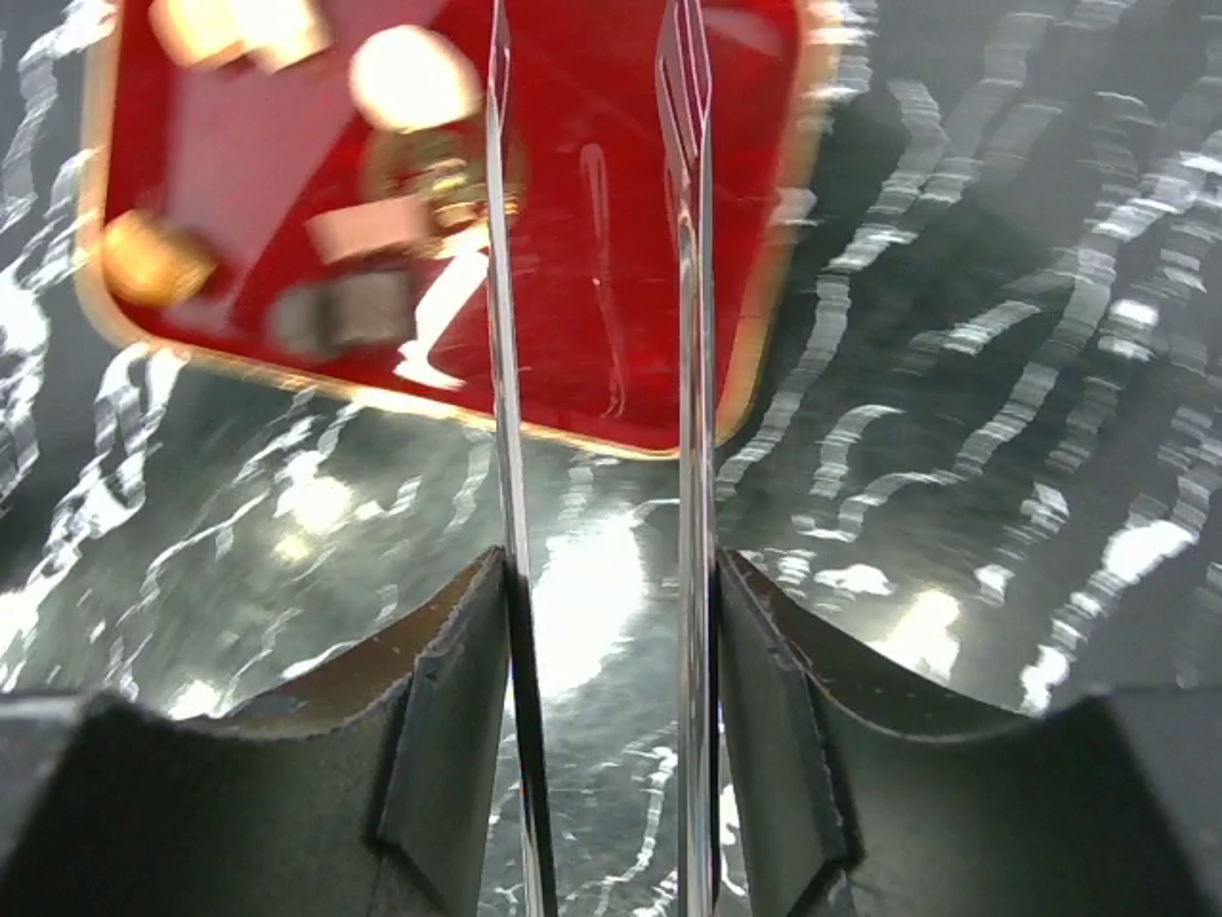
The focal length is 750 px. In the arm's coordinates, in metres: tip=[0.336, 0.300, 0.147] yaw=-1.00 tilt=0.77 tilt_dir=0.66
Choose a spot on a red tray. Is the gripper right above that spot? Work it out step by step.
Red tray: pixel (235, 151)
Spot straight below the gripper: (645, 481)
Error right in the image ≈ -0.148 m
Error up in the image ≈ 0.123 m
Image right, in the arm's axes = (cos(yaw), sin(yaw)) = (cos(-1.00), sin(-1.00)) = (0.540, -0.841)
Image up, in the arm's axes = (-sin(yaw), cos(yaw)) = (0.841, 0.540)
Move = error right * image right + error up * image up = -0.148 * (0.540, -0.841) + 0.123 * (0.841, 0.540) = (0.024, 0.191) m
New position = tip + move = (0.336, 0.300) + (0.024, 0.191) = (0.360, 0.491) m
Length of the move = sqrt(0.024^2 + 0.191^2) = 0.193 m
Lined up (within 0.02 m)? 0.193 >= 0.02, so no
